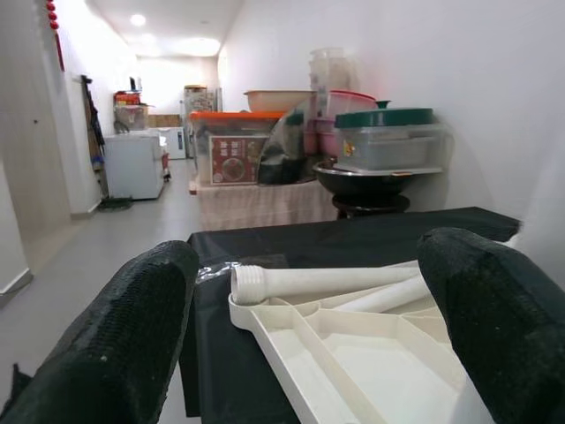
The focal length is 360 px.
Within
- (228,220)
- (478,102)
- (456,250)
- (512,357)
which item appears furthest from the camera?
(228,220)

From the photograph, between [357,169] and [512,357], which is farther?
[357,169]

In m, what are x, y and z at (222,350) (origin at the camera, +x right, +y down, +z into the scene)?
(-0.070, 0.164, 0.426)

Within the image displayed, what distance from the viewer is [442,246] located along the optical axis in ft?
0.309

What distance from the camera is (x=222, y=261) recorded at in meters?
0.660

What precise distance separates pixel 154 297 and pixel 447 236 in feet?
0.249

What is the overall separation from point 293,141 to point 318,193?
0.708 ft

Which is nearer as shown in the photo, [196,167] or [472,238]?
[472,238]

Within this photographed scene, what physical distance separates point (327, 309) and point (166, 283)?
0.400 m

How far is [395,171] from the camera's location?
99.4cm

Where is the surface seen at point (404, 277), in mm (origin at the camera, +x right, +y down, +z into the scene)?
(181, 95, 518)

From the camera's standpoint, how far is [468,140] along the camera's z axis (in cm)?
97.9

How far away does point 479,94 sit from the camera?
0.929m

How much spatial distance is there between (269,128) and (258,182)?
194 millimetres

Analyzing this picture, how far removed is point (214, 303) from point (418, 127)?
79.5cm

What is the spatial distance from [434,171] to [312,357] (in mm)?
830

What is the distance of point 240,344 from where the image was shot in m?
0.432

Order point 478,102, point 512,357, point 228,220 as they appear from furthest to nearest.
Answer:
1. point 228,220
2. point 478,102
3. point 512,357

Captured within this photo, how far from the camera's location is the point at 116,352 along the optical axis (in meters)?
0.062

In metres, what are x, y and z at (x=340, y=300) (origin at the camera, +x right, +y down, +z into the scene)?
(0.079, 0.118, 0.476)

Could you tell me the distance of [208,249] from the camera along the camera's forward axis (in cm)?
72.7

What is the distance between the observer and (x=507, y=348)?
66 millimetres

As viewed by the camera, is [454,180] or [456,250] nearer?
[456,250]
